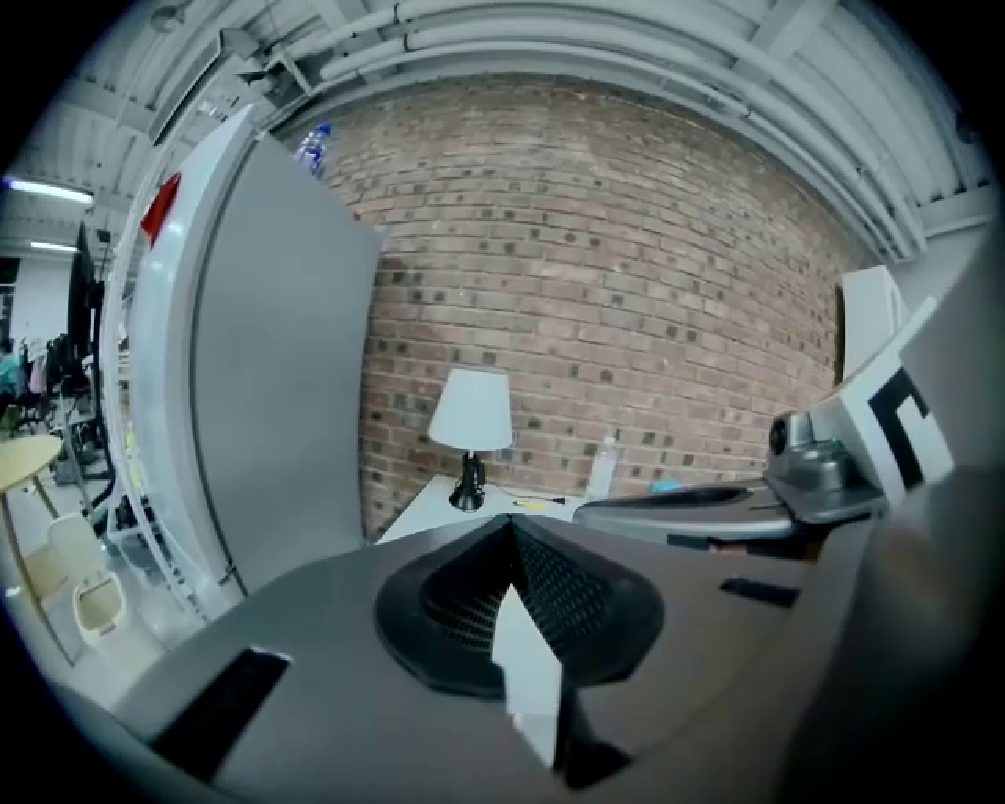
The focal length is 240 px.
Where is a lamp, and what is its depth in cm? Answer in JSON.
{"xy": [473, 420], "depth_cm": 52.7}
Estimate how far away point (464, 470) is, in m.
0.621
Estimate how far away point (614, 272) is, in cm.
64.8
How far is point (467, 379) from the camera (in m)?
0.541
